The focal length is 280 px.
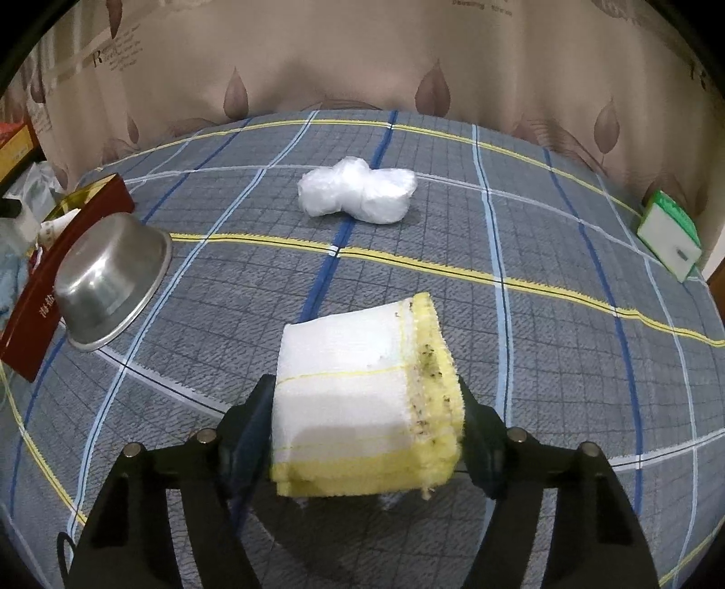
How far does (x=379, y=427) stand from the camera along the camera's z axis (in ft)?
0.263

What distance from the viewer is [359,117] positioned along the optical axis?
0.293 metres

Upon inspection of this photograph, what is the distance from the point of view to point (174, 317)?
0.463ft

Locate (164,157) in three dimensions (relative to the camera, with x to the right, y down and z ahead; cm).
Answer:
(-30.2, -22.9, 30.3)

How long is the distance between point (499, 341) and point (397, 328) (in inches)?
2.67

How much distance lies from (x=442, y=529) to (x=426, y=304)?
0.093 metres

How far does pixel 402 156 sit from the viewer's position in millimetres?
246

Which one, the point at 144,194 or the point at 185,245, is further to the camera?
the point at 144,194

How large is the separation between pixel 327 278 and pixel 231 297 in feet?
0.189

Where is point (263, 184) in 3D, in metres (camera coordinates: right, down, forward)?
(-0.088, -0.110, 0.223)

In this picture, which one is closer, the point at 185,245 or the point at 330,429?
the point at 330,429

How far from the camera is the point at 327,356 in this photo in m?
0.100

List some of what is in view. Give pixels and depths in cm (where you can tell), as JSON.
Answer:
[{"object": "red-sided box", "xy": [50, 299]}, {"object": "table", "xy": [567, 218], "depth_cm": 20.3}, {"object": "upturned steel bowl", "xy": [109, 281]}, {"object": "crumpled clear plastic bag", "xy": [358, 190]}, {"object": "patterned curtain", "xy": [363, 55]}]

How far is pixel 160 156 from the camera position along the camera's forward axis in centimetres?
31.1

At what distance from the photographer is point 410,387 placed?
0.282ft

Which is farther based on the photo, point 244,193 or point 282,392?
point 244,193

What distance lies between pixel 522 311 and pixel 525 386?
4.7cm

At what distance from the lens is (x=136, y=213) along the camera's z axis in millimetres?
219
